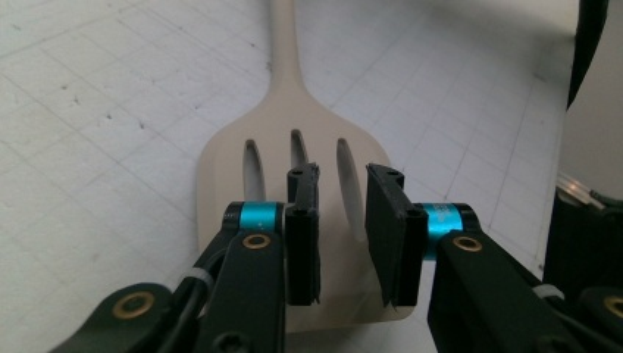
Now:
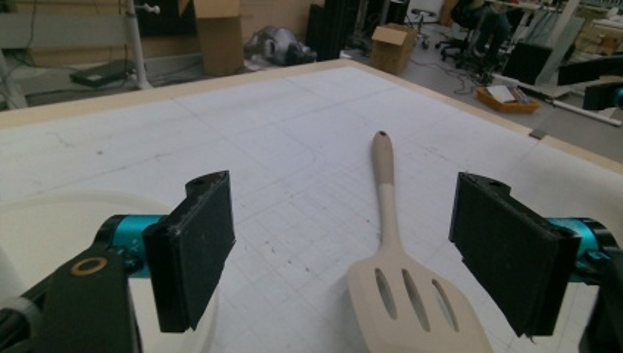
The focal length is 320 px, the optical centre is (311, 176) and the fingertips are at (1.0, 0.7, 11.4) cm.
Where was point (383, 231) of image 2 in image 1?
[274, 62]
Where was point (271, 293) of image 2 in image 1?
[66, 171]
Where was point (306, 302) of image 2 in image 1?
[136, 178]
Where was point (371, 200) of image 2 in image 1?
[259, 15]
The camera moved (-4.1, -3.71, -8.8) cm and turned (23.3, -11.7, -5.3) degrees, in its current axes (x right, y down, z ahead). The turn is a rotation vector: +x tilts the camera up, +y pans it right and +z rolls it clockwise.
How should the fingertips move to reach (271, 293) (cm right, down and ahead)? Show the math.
In image 1: (66, 171)
Lens distortion: small
Corrected for the turn = (66, 171) rotated by (-23.3, 11.7, 5.3) degrees = (142, 281)
Shift in x = 142 - 271 = -129 px
Pixels from centre = 142 - 311 = -169 px
Depth = (focal length × move right - pixels from centre × move ahead) / shift = (320 × (-4.1) - (-169) × (-8.8)) / (-129) = (-1312 - 1487.2) / (-129) = -2799.2 / (-129) = 21.7 cm
Right of the camera = (x - centre x) × depth / focal length = (271 - 311) × 21.7 / 320 = -2.7 cm
Down from the camera = (y - centre y) × depth / focal length = (293 - 176) × 21.7 / 320 = 7.9 cm
From the fingertips = (right, down, depth) - fingertips = (-2.7, 7.9, 21.7) - (1.0, 0.7, 11.4) = (-3.7, 7.2, 10.3) cm
Between the fingers? no
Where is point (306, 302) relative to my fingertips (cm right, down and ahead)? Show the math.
In image 1: (136, 178)
Lens distortion: small
Corrected for the turn = (136, 178) rotated by (-23.3, 11.7, 5.3) degrees = (199, 296)
Shift in x = 199 - 306 = -107 px
Pixels from centre = 199 - 311 = -112 px
Depth = (focal length × move right - pixels from centre × move ahead) / shift = (320 × (-4.1) - (-112) × (-8.8)) / (-107) = (-1312 - 985.6) / (-107) = -2297.6 / (-107) = 21.5 cm
Right of the camera = (x - centre x) × depth / focal length = (306 - 311) × 21.5 / 320 = -0.3 cm
Down from the camera = (y - centre y) × depth / focal length = (302 - 176) × 21.5 / 320 = 8.5 cm
From the fingertips = (right, down, depth) - fingertips = (-0.3, 8.5, 21.5) - (1.0, 0.7, 11.4) = (-1.3, 7.8, 10.1) cm
Between the fingers? no
